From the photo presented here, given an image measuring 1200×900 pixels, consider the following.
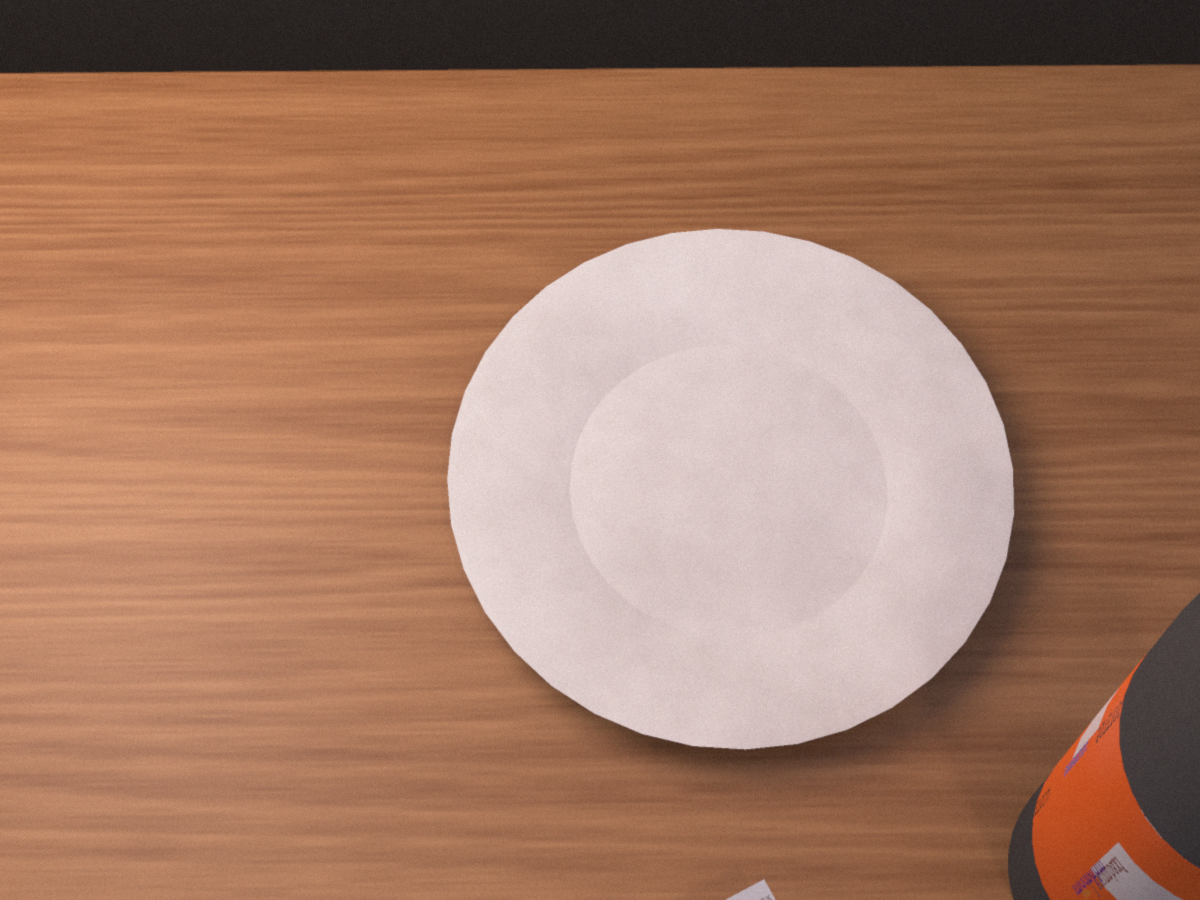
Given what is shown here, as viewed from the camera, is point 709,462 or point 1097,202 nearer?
point 709,462

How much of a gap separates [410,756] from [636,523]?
0.371 ft

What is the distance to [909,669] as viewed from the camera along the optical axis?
26.12 inches

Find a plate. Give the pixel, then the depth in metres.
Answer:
[730,489], 0.702 metres

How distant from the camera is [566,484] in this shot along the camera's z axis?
70.1cm

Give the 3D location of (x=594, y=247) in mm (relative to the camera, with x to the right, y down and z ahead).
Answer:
(-2, -76, 747)

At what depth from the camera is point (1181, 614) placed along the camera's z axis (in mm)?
489

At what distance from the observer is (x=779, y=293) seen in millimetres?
726

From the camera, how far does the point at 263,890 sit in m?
0.646

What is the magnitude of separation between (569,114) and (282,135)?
112 mm

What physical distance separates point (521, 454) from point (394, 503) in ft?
0.160

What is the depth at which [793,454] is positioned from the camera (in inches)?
27.85

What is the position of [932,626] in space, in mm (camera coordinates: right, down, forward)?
(113, 60, 671)

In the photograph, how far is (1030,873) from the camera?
62.0 centimetres

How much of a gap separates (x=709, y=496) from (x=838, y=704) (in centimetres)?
9.0

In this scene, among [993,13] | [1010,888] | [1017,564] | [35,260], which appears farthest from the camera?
[993,13]

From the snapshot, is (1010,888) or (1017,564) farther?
(1017,564)

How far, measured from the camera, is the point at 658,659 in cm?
66.9
